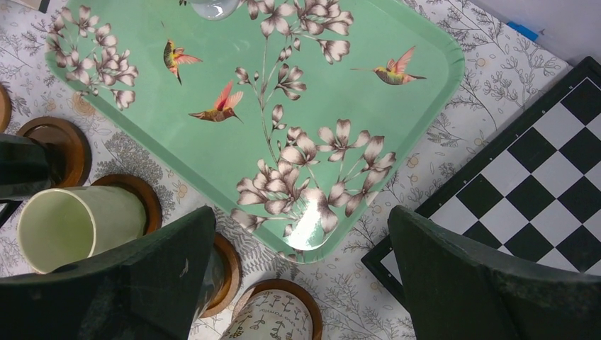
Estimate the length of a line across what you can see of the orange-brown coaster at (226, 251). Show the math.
Actual span ≈ 8.5 cm
Opposite edges: (218, 313), (231, 244)
Apparent span = √((231 - 218)² + (313 - 244)²) = 70 px
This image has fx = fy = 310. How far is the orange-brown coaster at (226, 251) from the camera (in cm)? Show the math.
Distance from the camera = focal length × actual span / apparent span = 310 × 8.5 / 70 = 37.6 cm
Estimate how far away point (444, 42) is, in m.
0.337
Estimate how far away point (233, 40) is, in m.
0.372
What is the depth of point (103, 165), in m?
0.399
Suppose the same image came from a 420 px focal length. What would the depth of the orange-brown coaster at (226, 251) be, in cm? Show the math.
Distance from the camera = focal length × actual span / apparent span = 420 × 8.5 / 70 = 51.0 cm
